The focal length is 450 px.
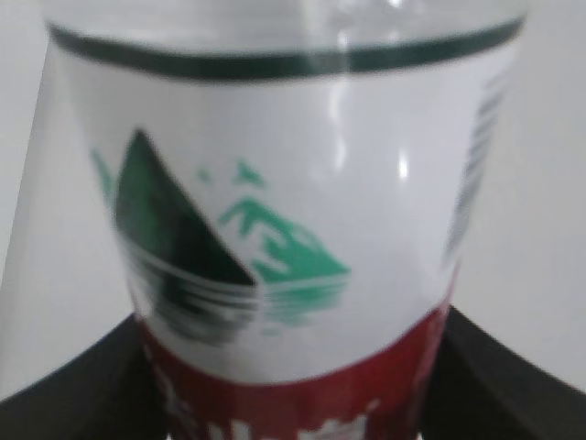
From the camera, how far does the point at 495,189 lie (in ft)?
1.070

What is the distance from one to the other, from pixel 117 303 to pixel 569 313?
342 millimetres

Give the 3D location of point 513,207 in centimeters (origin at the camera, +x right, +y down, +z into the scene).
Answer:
(15.6, 0.3, 32.4)

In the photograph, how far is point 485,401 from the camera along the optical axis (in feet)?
0.239

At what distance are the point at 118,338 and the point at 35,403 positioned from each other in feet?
0.068

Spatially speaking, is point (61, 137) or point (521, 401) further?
point (61, 137)

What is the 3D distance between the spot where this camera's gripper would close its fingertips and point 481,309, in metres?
0.246

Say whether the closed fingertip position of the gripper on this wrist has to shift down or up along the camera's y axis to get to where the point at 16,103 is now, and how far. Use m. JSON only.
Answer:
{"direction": "up", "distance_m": 0.115}

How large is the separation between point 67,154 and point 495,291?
368 mm

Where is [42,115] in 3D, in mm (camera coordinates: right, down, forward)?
(-224, -77, 403)

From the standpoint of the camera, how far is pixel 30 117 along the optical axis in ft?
1.326

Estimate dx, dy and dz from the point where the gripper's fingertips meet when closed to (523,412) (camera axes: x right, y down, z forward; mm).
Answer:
(34, 5, -56)

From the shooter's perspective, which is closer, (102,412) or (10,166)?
(102,412)

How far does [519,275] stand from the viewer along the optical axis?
12.60 inches

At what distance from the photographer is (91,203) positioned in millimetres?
395

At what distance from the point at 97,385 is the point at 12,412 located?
1.2 cm

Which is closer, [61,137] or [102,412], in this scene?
[102,412]

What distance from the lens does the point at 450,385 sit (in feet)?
0.288

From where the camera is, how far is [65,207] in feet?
1.310

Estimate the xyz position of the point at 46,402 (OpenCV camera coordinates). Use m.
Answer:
(-0.037, 0.029, 0.067)

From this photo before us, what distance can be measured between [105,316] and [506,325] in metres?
0.310

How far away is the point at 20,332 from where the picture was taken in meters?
0.385

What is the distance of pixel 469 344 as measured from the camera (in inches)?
3.40

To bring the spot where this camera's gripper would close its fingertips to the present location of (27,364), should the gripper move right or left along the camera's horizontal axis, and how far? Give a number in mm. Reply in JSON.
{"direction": "left", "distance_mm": 223}
